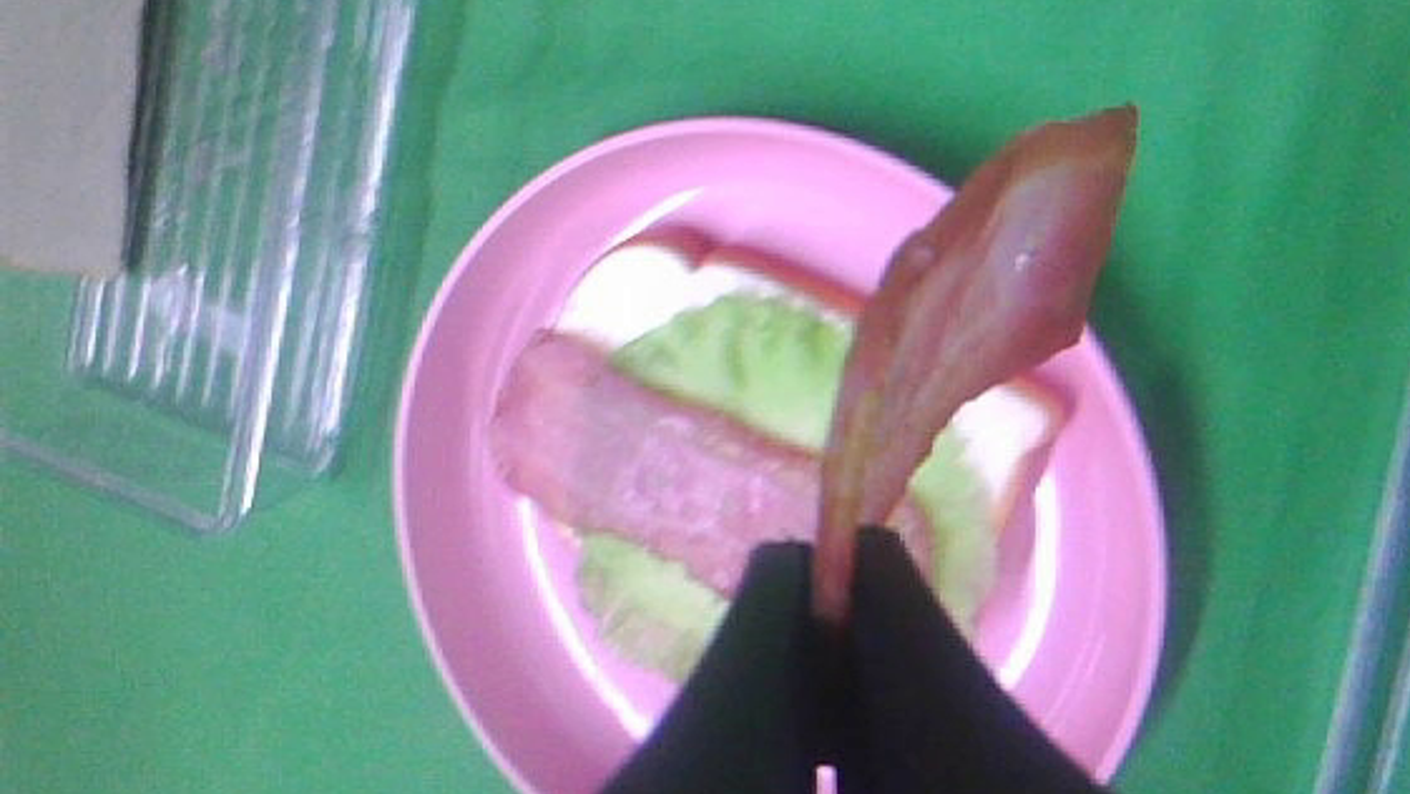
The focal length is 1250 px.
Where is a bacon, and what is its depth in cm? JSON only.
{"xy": [634, 461], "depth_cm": 32.7}
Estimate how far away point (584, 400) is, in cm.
33.3
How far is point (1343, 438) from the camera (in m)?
0.300
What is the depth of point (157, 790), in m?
0.435
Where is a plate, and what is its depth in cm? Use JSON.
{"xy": [1069, 629], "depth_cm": 31.6}
